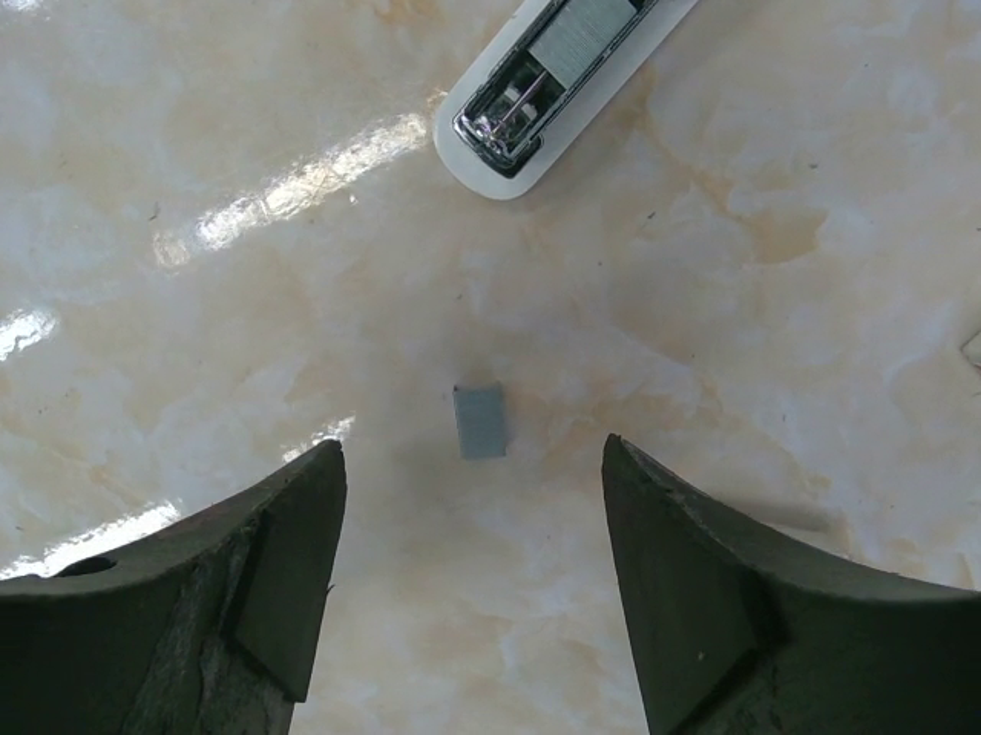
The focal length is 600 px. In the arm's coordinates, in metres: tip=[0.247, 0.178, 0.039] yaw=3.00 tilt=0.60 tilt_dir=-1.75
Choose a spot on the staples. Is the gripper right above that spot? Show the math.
Staples: pixel (480, 421)
Going straight down, the gripper lands at: (473, 417)
Offset right in the picture ≈ 0.002 m
Offset up in the picture ≈ -0.001 m
Picture right, in the arm's axes = (cos(yaw), sin(yaw)) = (cos(3.00), sin(3.00)) = (-0.990, 0.141)
Picture up, in the arm's axes = (-sin(yaw), cos(yaw)) = (-0.141, -0.990)
Move = offset right × picture right + offset up × picture up = 0.002 × (-0.990, 0.141) + (-0.001) × (-0.141, -0.990) = (-0.002, 0.001) m
Goal = tip + move = (0.247, 0.178) + (-0.002, 0.001) = (0.245, 0.179) m
Length of the move = √((-0.002)² + 0.001²) = 0.002 m
Lined up (within 0.02 m)? 0.002 < 0.02, so yes
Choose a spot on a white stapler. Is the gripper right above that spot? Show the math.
White stapler: pixel (560, 71)
Going straight down, the gripper lands at: (473, 417)
Offset right in the picture ≈ 0.017 m
Offset up in the picture ≈ 0.087 m
Picture right, in the arm's axes = (cos(yaw), sin(yaw)) = (cos(3.00), sin(3.00)) = (-0.990, 0.141)
Picture up, in the arm's axes = (-sin(yaw), cos(yaw)) = (-0.141, -0.990)
Move = offset right × picture right + offset up × picture up = 0.017 × (-0.990, 0.141) + 0.087 × (-0.141, -0.990) = (-0.029, -0.084) m
Goal = tip + move = (0.247, 0.178) + (-0.029, -0.084) = (0.218, 0.094) m
Length of the move = √((-0.029)² + (-0.084)²) = 0.089 m
Lined up (within 0.02 m)? 0.089 ≥ 0.02, so no
